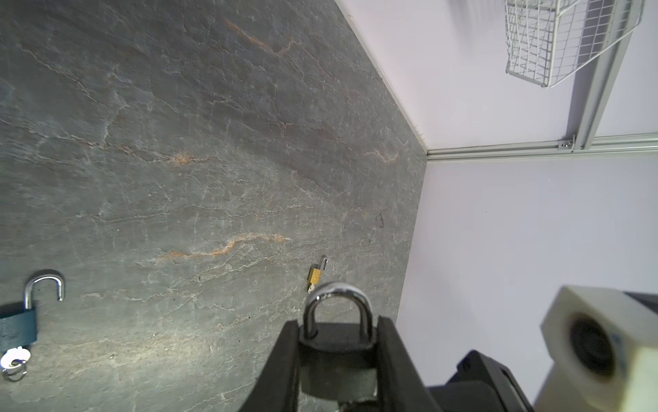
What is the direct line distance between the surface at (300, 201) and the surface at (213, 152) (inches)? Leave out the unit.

6.0

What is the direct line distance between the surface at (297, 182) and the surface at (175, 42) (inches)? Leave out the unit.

8.5

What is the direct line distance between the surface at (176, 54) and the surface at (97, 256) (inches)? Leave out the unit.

8.0

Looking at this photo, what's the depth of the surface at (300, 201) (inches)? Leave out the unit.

15.4

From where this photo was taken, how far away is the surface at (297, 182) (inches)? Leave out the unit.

15.1

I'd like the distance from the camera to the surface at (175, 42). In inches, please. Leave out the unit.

9.7

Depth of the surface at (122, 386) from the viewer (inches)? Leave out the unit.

9.1

